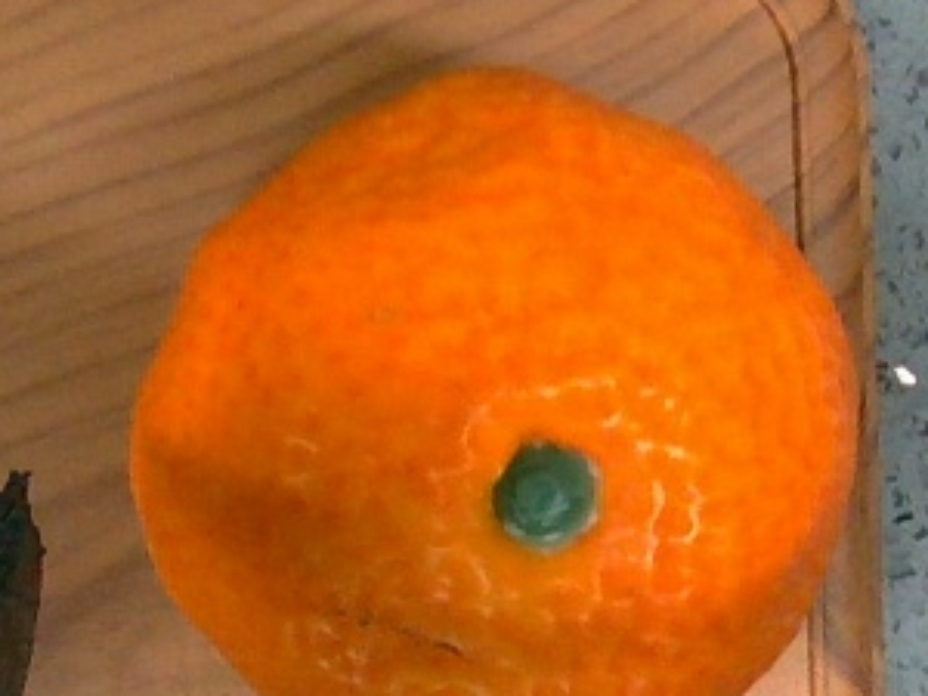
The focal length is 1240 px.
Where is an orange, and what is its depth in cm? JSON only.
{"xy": [496, 437], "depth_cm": 10.0}
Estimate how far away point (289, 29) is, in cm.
16.7
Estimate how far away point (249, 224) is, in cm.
11.4
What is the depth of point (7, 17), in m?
0.163
